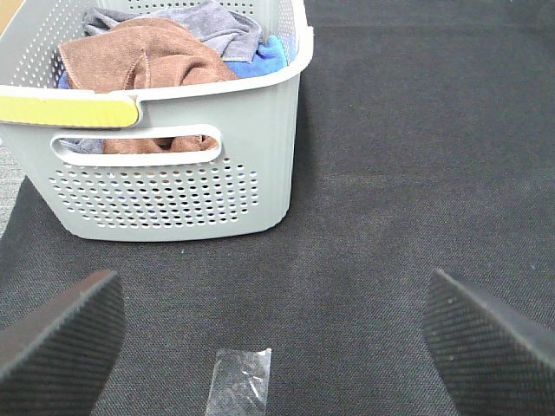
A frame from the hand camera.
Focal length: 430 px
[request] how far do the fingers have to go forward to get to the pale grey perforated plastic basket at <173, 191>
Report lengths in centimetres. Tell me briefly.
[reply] Estimated 23.1 cm.
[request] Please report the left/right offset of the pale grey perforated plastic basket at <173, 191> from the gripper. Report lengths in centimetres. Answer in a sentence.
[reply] It's 8.1 cm left.
